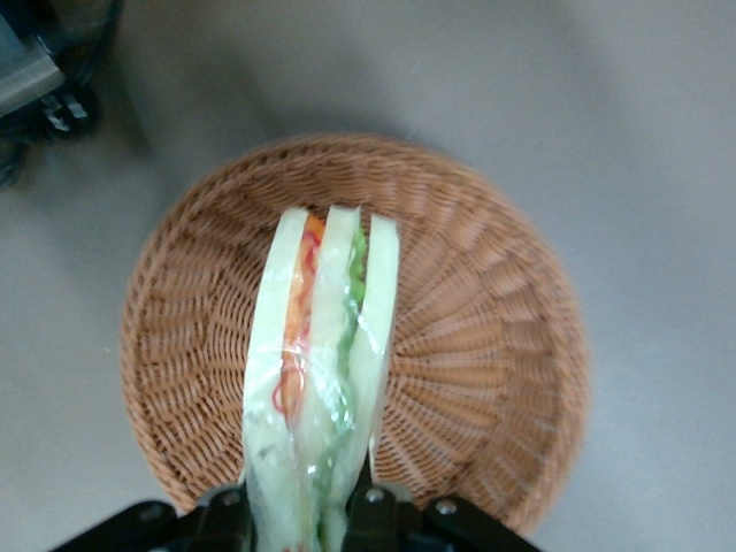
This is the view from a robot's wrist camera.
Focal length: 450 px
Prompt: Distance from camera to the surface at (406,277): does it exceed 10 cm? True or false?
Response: True.

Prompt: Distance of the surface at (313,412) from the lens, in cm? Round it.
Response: Somewhere near 13 cm.

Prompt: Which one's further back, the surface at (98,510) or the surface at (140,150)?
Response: The surface at (98,510) is the farther one.

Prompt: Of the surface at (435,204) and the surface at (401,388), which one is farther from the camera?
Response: I'd go with the surface at (401,388).

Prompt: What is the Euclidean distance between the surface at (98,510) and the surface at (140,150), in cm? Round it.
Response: roughly 30 cm

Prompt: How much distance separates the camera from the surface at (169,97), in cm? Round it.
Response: Somewhere near 31 cm.

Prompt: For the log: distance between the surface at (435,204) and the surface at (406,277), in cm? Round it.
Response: I'd say 6 cm.

